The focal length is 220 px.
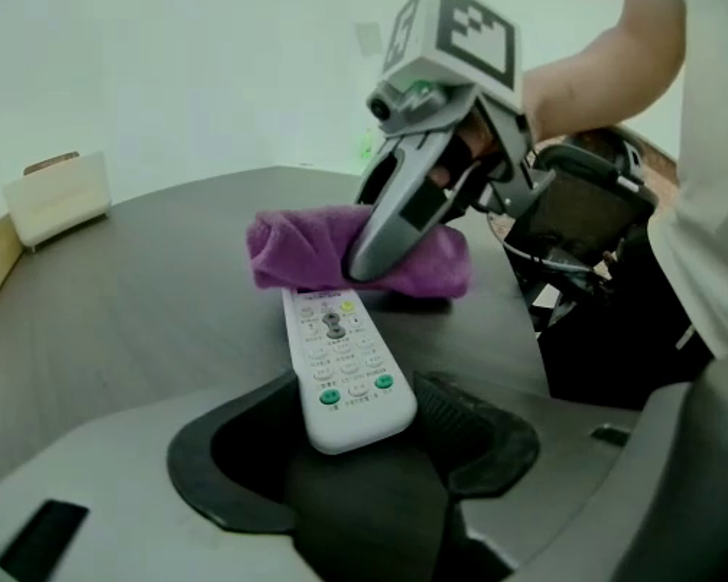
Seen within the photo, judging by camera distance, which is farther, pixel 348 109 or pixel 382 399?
pixel 348 109

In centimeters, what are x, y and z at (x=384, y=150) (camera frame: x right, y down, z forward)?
(1.8, -11.1, 15.2)

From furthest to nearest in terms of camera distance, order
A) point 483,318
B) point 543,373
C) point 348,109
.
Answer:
point 348,109 > point 483,318 > point 543,373

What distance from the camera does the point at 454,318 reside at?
0.171 m

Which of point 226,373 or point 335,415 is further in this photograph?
point 226,373

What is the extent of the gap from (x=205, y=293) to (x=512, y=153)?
23.7 centimetres

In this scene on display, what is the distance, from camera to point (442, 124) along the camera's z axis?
0.299 ft

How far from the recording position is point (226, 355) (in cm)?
11.8

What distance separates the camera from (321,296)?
14.1 cm

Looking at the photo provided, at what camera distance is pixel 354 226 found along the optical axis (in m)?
0.134

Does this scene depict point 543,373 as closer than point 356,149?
Yes

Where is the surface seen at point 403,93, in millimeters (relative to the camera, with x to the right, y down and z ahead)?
(29, -132, 112)

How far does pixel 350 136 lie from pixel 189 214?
115.9 centimetres

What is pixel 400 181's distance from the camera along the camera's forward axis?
11.4 centimetres

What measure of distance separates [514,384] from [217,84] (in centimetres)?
88.0

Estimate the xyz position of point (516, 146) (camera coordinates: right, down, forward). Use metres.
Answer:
(0.088, -0.080, 0.094)

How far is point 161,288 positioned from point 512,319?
0.314 m

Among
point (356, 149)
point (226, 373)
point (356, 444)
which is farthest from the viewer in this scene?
point (356, 149)

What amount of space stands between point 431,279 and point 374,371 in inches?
3.33

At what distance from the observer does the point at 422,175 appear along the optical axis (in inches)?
4.09

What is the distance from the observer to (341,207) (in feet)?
0.439

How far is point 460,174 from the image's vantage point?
0.113 meters
